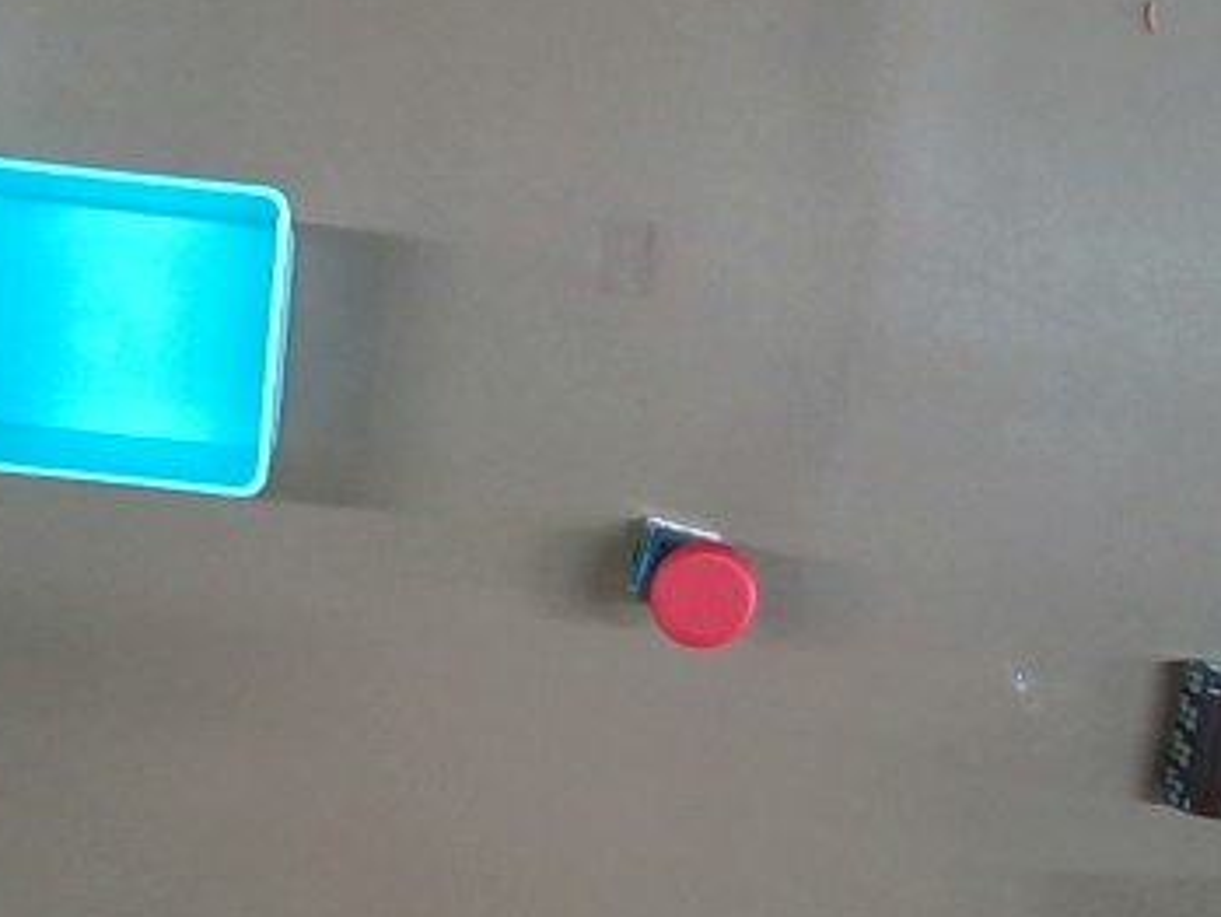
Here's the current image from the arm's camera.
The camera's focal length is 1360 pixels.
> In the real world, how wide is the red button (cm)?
~3.9 cm
